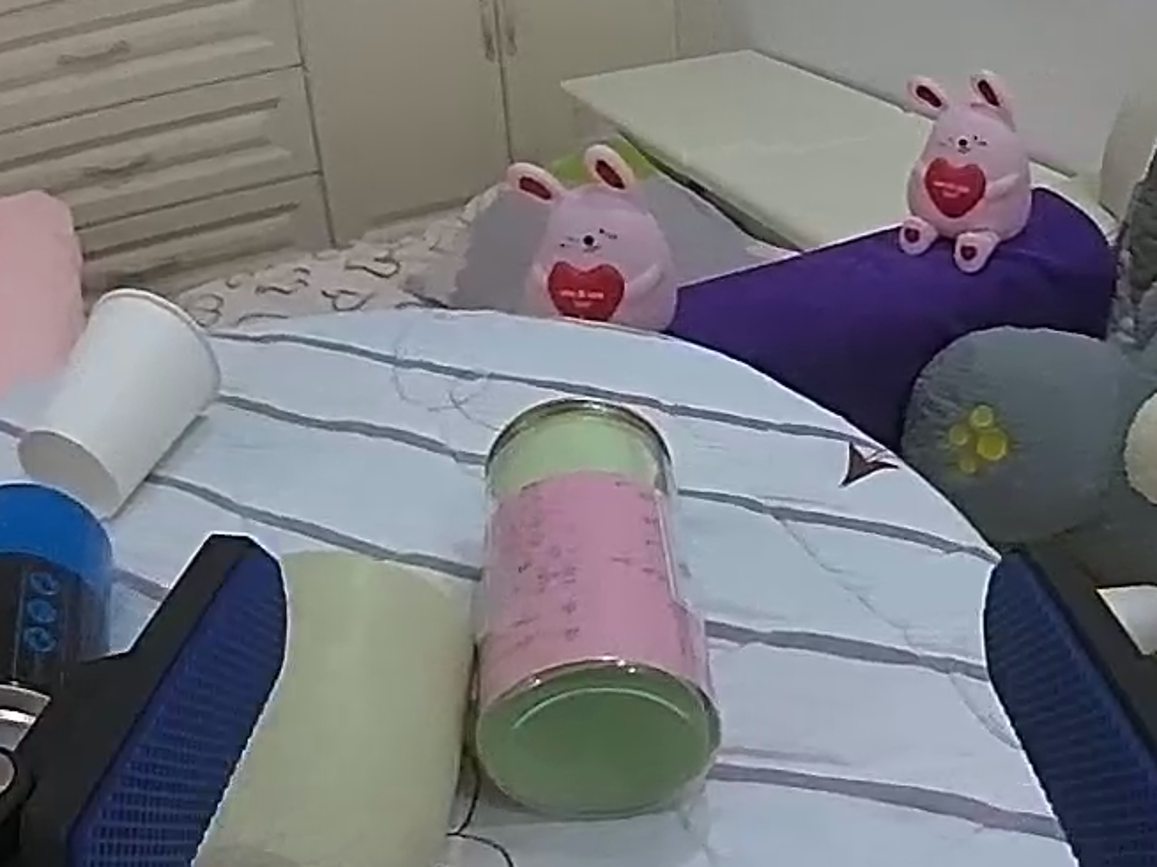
(1) Sweeping your eyes across the image from left to right, which do you reach first, the white paper cup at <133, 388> or the pink-labelled green can at <595, 715>?
Solution: the white paper cup
(2) Which way in the image would the white paper cup need to slide to cover the pink-labelled green can at <595, 715>, left or right?
Solution: right
(3) Suppose a laser rangefinder on the camera measures both. Which reflection returns later, the pink-labelled green can at <595, 715> or the white paper cup?
Solution: the white paper cup
(4) With focus locked on the pink-labelled green can at <595, 715>, does the white paper cup sit in front of the focus or behind the focus?
Solution: behind the focus
